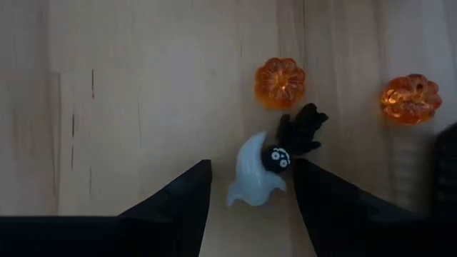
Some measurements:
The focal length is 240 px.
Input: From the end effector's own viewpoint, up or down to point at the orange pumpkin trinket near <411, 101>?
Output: up
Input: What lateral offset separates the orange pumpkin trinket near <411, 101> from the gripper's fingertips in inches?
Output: 2.8 right
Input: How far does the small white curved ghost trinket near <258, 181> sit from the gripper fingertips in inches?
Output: 0.4
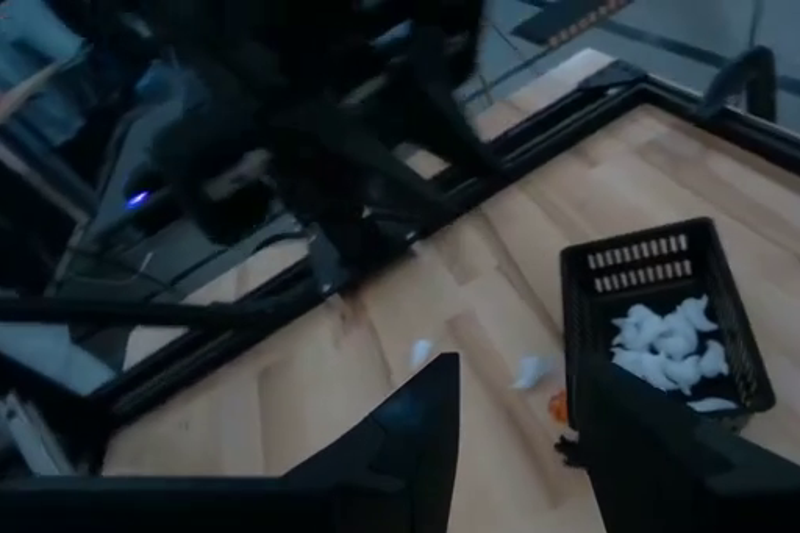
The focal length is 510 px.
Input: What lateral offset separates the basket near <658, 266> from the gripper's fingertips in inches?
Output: 5.4 right
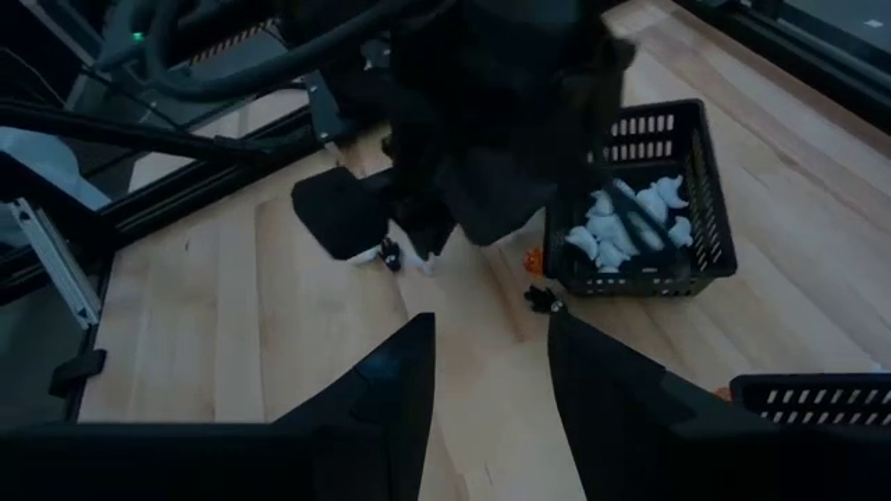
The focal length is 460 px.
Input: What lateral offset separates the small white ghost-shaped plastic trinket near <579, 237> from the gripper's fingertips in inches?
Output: 3.6 right
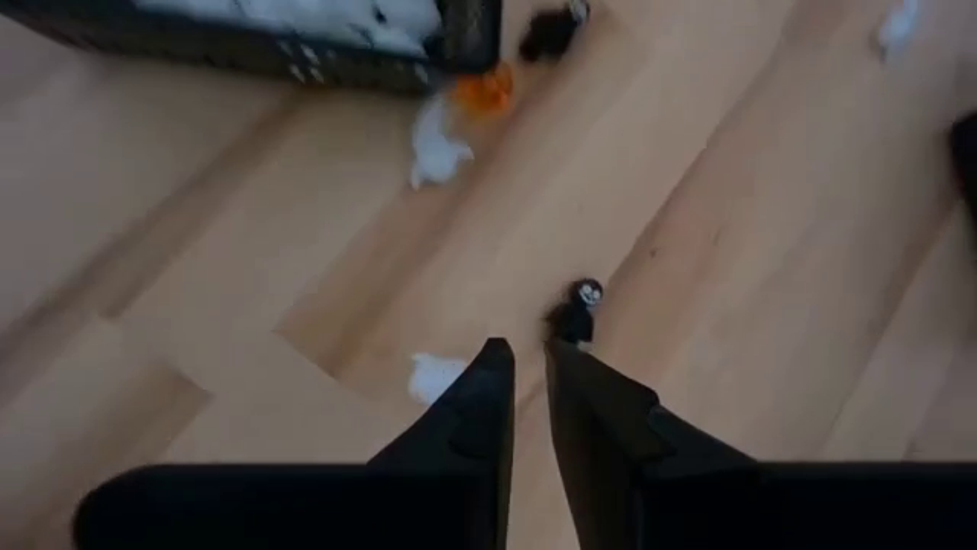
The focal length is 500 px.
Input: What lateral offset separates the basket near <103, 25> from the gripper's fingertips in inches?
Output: 4.7 left
